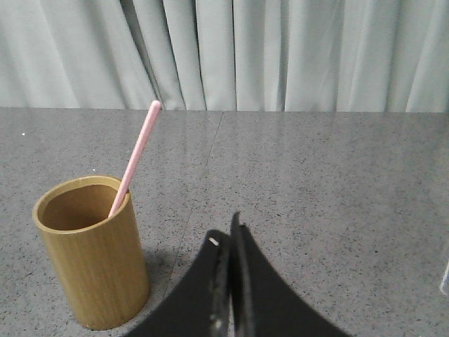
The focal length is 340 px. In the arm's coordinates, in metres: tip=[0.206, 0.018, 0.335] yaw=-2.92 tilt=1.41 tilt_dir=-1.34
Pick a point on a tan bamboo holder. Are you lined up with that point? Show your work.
Tan bamboo holder: at (93, 263)
Spot straight below the gripper: below the image
Error right in the image ~ -0.123 m
Error up in the image ~ 0.126 m
Image right, in the arm's axes = (cos(yaw), sin(yaw)) = (cos(-2.92), sin(-2.92)) = (-0.976, -0.220)
Image up, in the arm's axes = (-sin(yaw), cos(yaw)) = (0.220, -0.976)
Move = error right * image right + error up * image up = -0.123 * (-0.976, -0.220) + 0.126 * (0.220, -0.976) = (0.148, -0.096) m
Goal = tip + move = (0.206, 0.018) + (0.148, -0.096) = (0.354, -0.078) m
Distance to move = sqrt(0.148**2 + (-0.096)**2) = 0.176 m
Lined up (within 0.02 m)? 0.176 >= 0.02, so no
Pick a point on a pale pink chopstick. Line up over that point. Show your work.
Pale pink chopstick: at (135, 159)
Spot straight below the gripper: below the image
Error right in the image ~ -0.085 m
Error up in the image ~ 0.177 m
Image right, in the arm's axes = (cos(yaw), sin(yaw)) = (cos(-2.92), sin(-2.92)) = (-0.976, -0.220)
Image up, in the arm's axes = (-sin(yaw), cos(yaw)) = (0.220, -0.976)
Move = error right * image right + error up * image up = -0.085 * (-0.976, -0.220) + 0.177 * (0.220, -0.976) = (0.122, -0.154) m
Goal = tip + move = (0.206, 0.018) + (0.122, -0.154) = (0.328, -0.136) m
Distance to move = sqrt(0.122**2 + (-0.154)**2) = 0.196 m
Lined up before the move (within 0.02 m)? 0.196 >= 0.02, so no
